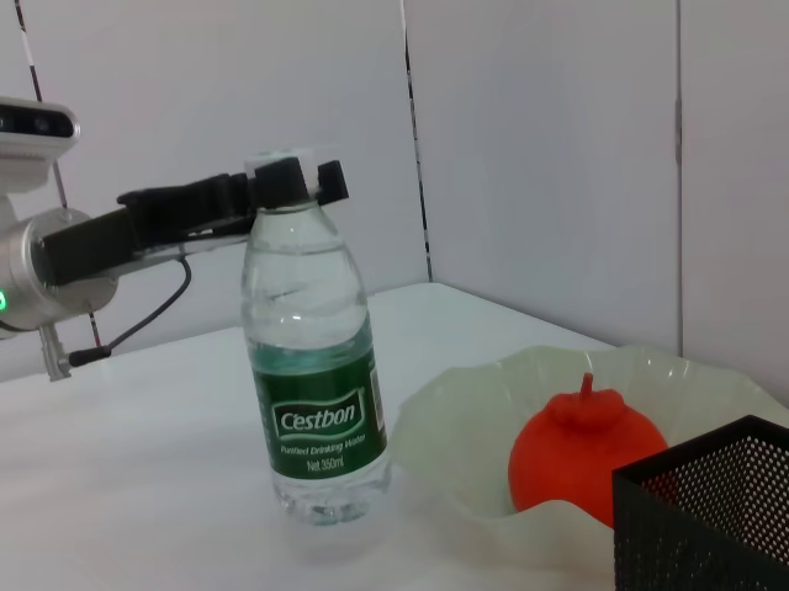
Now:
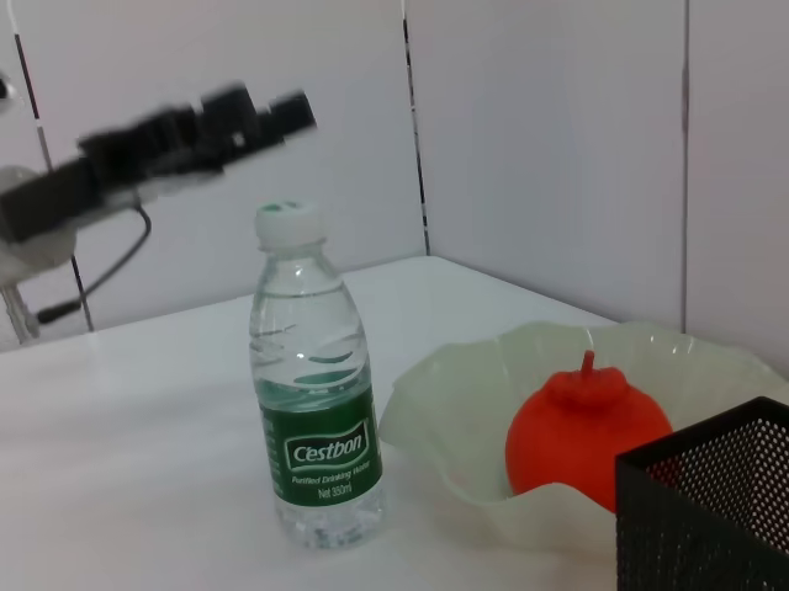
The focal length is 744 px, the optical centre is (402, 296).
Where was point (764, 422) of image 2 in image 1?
[753, 440]
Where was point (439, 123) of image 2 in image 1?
[441, 154]
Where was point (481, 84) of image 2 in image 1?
[481, 116]
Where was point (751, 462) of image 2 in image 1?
[741, 478]
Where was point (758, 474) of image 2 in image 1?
[749, 490]
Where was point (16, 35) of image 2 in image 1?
[32, 66]
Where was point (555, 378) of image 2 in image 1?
[555, 400]
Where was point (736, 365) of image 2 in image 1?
[730, 387]
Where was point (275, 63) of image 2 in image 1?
[282, 97]
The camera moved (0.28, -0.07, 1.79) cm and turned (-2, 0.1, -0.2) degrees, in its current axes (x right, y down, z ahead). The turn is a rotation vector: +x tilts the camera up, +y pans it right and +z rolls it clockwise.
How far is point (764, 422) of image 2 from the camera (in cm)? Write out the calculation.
In image 1: (753, 440)
Lens distortion: small
Without the rotation = (753, 440) rotated by (2, -0.1, 0.2) degrees = (749, 414)
Disparity in x = 749 - 764 = -15 px
Pixels from centre = 749 - 402 = 347 px
Depth = (focal length * move right - pixels from centre * move ahead) / disparity = (744 * 0.28 - 347 * 1.79) / (-15) = (208.32 - 621.13) / (-15) = -412.81 / (-15) = 27.5 cm
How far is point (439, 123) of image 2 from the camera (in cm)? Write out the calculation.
In image 1: (441, 154)
Lens distortion: small
Without the rotation = (441, 154) rotated by (2, -0.1, 0.2) degrees = (441, 127)
Disparity in y = 127 - 123 = 4 px, too small to triangulate
Estimated depth ~ 86.7 cm
